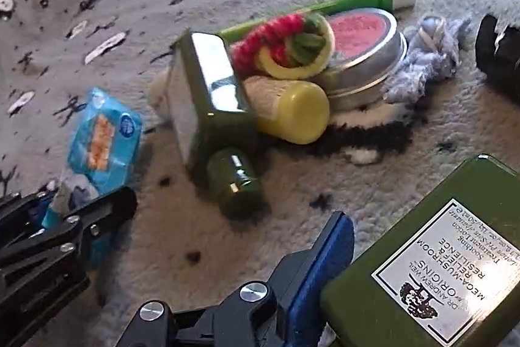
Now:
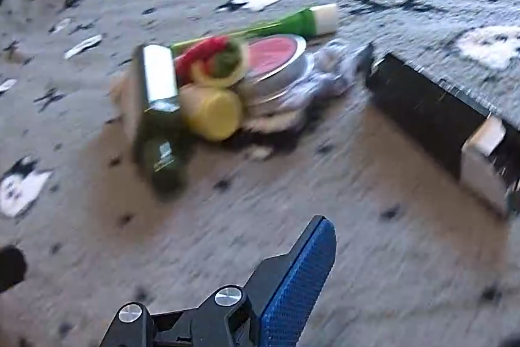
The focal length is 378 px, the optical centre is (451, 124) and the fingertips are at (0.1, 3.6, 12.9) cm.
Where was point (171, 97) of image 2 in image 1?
[238, 95]
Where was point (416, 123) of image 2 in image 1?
out of view
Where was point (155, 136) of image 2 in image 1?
[224, 145]
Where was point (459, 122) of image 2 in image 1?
out of view
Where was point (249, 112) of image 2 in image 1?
[335, 105]
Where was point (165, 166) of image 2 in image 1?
[245, 186]
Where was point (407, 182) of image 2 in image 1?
out of view
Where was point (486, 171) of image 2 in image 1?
out of view
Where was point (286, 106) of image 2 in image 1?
[394, 94]
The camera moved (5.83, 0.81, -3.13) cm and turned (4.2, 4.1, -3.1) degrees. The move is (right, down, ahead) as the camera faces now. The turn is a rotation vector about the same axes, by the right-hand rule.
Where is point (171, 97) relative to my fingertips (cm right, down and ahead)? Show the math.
Same point in image 1: (238, 95)
Lens distortion: too large to triangulate
Depth ≈ 18.2 cm
Right of the camera ≈ -17.0 cm
Down from the camera ≈ -1.6 cm
Offset = (right, down, depth) - fingertips = (-17.0, -1.6, 18.2) - (0.1, 3.6, 12.9) = (-17.1, -5.2, 5.3) cm
Between the fingers? no
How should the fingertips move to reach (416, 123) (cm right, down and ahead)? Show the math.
Same point in image 1: out of view, so can't triangulate
Depth ≈ 20.3 cm
Right of the camera = (x - centre x) * depth / focal length = (416 - 451) * 20.3 / 378 = -1.9 cm
Down from the camera = (y - centre y) * depth / focal length = (123 - 124) * 20.3 / 378 = -0.1 cm
Offset = (right, down, depth) - fingertips = (-1.9, -0.1, 20.3) - (0.1, 3.6, 12.9) = (-2.0, -3.7, 7.4) cm
Between the fingers? no
